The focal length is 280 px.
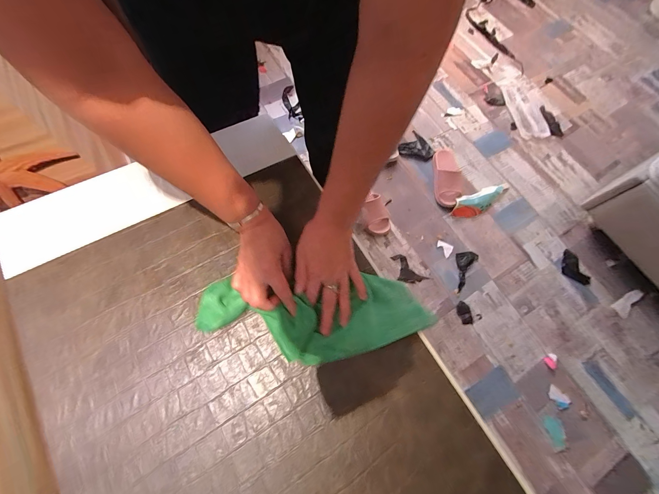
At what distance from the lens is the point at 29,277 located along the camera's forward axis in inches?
16.25

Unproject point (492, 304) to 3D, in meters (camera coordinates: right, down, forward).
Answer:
(0.547, 0.192, 0.937)

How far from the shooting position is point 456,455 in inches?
14.55

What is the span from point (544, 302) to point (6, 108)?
1.44 meters

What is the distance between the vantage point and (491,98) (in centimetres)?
128.3

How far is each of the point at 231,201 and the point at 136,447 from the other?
335mm

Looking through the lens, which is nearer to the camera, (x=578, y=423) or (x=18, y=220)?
(x=18, y=220)

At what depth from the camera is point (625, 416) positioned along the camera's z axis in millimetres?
824

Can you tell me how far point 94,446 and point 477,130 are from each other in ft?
4.82

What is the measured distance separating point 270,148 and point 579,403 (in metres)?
1.11

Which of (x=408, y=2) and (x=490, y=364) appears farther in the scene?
(x=490, y=364)

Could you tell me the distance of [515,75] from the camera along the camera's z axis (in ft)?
4.46

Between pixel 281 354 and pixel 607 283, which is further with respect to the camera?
pixel 607 283

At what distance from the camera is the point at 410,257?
38.93 inches

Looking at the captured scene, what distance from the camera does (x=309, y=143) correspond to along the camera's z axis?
684mm

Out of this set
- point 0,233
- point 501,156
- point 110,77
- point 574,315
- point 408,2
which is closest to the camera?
point 408,2

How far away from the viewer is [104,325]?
0.40 meters

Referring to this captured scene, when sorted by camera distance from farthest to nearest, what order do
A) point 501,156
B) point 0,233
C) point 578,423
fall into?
1. point 501,156
2. point 578,423
3. point 0,233

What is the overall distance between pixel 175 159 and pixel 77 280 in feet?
0.93

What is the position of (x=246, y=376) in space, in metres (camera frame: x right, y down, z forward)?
(-0.117, 0.184, 0.396)

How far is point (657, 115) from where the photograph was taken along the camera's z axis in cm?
134.8

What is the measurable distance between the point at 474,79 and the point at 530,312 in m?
1.11

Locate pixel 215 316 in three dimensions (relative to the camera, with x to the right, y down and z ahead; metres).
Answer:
(-0.168, 0.103, 0.413)
